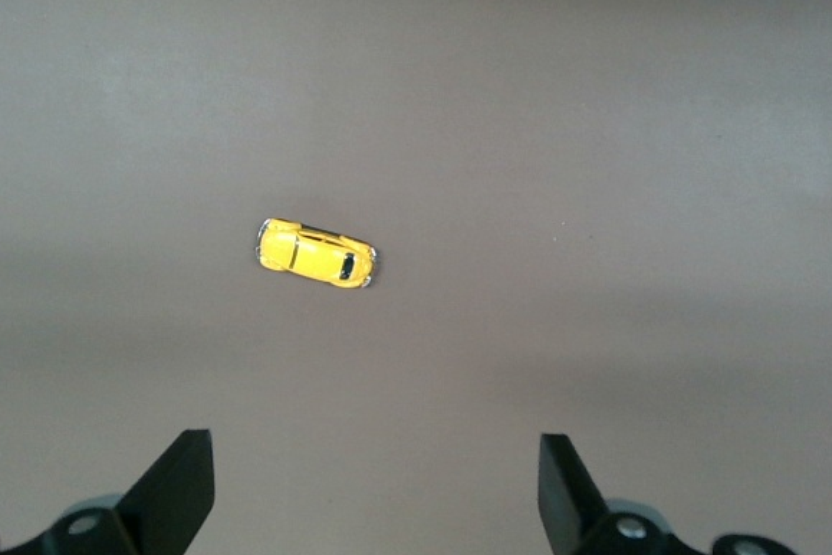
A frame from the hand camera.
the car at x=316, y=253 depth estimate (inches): 19.7
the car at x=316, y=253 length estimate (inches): 4.4
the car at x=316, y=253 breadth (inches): 1.7
